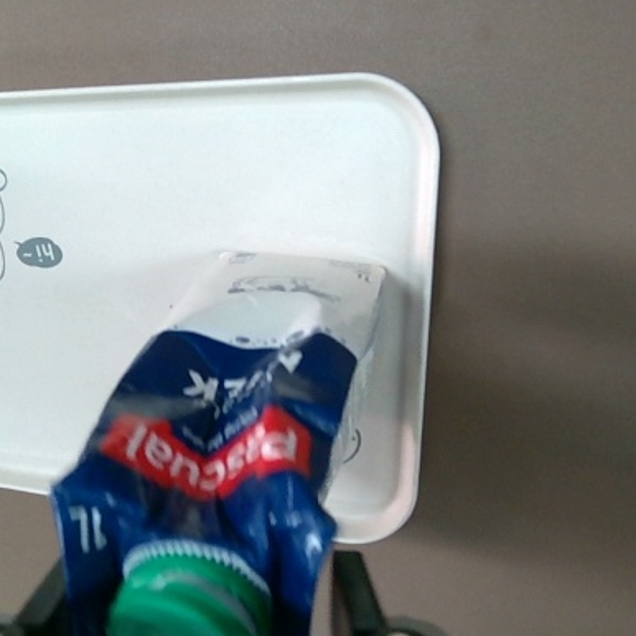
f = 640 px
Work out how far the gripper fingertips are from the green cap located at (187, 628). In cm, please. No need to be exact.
Estimated at 6 centimetres.

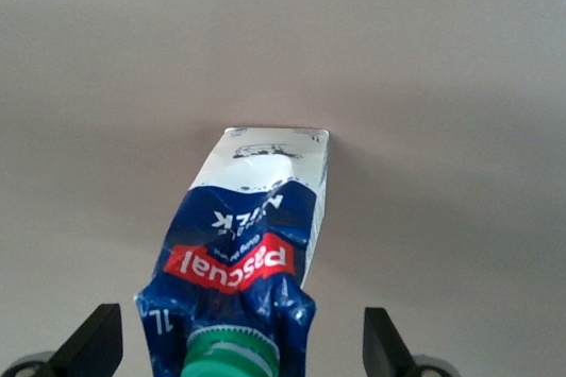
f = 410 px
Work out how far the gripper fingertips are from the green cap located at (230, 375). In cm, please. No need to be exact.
Estimated at 5 centimetres.

